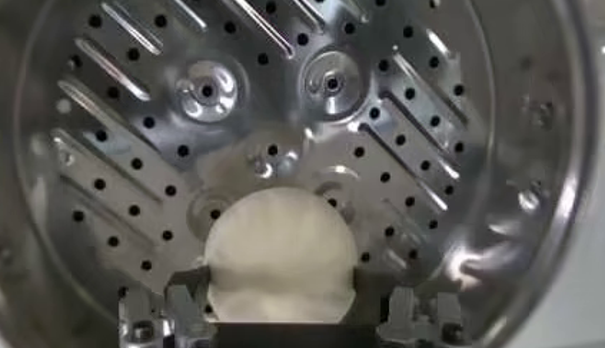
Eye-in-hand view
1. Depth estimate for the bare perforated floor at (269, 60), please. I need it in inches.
10.1
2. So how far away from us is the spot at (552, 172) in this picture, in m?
0.257
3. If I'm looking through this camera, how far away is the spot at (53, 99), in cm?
23.5
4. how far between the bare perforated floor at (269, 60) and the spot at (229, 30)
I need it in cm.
2.7
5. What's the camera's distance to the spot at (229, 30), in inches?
9.7
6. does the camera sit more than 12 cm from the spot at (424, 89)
yes
